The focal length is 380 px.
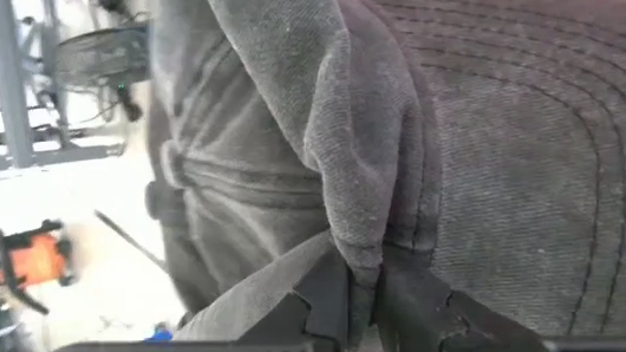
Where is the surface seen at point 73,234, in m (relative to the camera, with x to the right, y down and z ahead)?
(-1.966, 0.482, 3.134)

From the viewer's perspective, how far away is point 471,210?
0.321 ft

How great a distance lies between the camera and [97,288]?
2.994m

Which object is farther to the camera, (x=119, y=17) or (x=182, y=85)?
(x=119, y=17)

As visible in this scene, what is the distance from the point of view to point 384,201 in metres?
0.089

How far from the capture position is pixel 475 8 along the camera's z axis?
0.366 feet

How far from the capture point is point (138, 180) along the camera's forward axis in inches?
87.73

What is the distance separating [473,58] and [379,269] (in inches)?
2.53

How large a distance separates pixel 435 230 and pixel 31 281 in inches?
155.10

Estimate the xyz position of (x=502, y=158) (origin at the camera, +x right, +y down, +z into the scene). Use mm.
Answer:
(49, -4, 98)

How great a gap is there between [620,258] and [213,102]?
0.121 metres

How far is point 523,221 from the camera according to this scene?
0.319ft

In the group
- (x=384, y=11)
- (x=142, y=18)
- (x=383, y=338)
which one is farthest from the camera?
(x=142, y=18)

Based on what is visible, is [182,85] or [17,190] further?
[17,190]

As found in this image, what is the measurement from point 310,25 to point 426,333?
0.228 feet

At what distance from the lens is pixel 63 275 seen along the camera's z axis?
3.474 m

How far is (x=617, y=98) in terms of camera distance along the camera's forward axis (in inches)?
3.81
